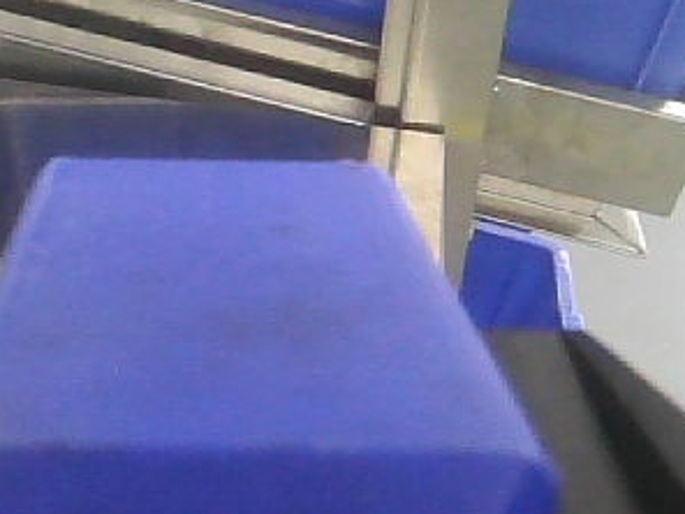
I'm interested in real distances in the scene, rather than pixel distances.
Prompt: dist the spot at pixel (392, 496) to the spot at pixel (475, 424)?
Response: 0.3 inches.

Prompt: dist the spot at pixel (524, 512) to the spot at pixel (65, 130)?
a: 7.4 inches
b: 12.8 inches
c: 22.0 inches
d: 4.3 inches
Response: c

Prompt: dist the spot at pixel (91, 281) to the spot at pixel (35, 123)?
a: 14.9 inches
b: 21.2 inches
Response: b

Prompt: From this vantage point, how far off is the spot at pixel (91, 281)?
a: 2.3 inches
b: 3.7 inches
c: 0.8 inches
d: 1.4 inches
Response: b

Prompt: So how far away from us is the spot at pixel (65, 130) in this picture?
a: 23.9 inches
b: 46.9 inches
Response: a

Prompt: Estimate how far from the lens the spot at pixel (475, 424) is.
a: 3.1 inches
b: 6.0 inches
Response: a

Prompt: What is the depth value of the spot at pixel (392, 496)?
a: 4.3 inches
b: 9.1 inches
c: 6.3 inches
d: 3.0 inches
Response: d

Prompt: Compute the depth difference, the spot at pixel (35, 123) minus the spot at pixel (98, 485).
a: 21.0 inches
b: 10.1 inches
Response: a

